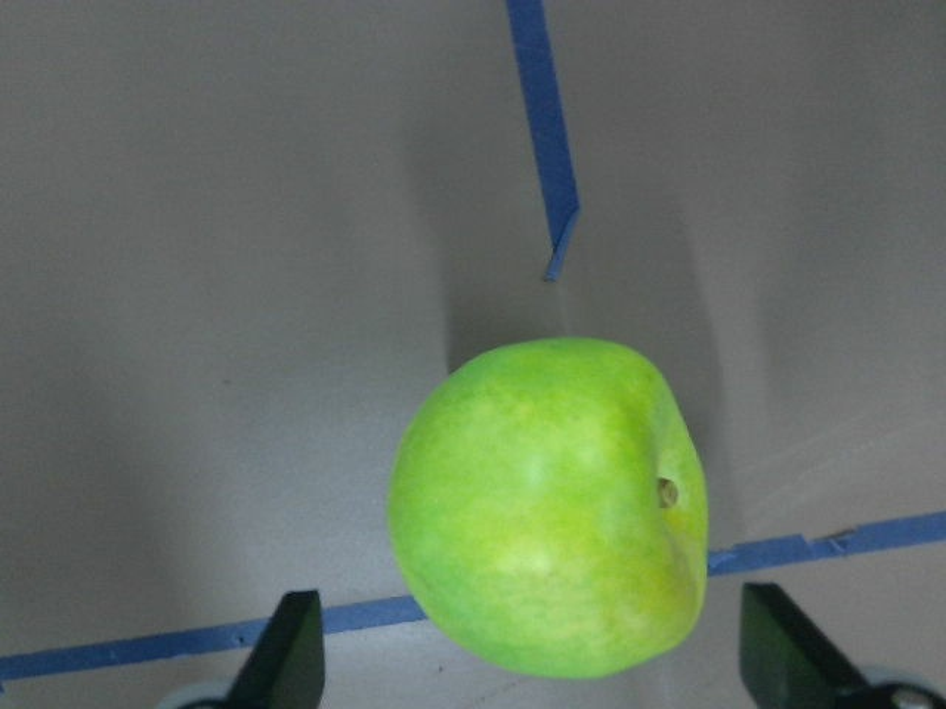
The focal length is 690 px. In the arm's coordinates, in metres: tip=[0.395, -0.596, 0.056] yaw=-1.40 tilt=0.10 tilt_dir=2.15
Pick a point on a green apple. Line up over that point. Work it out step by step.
Green apple: pixel (547, 502)
Spot straight below the gripper: (526, 601)
Error right in the picture: about 0.005 m
Error up in the picture: about 0.029 m
Picture right, in the arm's axes = (cos(yaw), sin(yaw)) = (cos(-1.40), sin(-1.40)) = (0.170, -0.985)
Picture up, in the arm's axes = (-sin(yaw), cos(yaw)) = (0.985, 0.170)
Move = error right * picture right + error up * picture up = 0.005 * (0.170, -0.985) + 0.029 * (0.985, 0.170) = (0.029, 0.000) m
Goal = tip + move = (0.395, -0.596) + (0.029, 0.000) = (0.424, -0.596) m
Distance to move = sqrt(0.029^2 + 0.000^2) = 0.029 m
Lined up already (within 0.02 m)? 0.029 >= 0.02, so no
